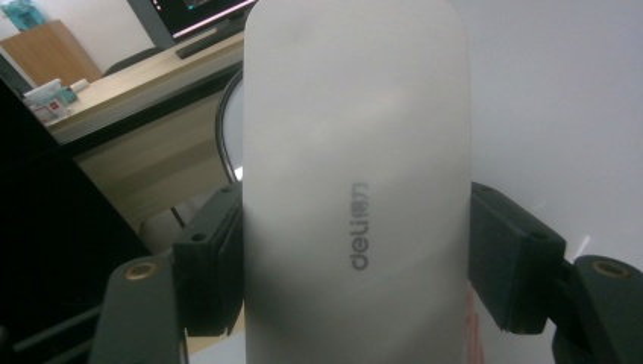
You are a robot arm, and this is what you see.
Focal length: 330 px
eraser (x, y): [352, 182]
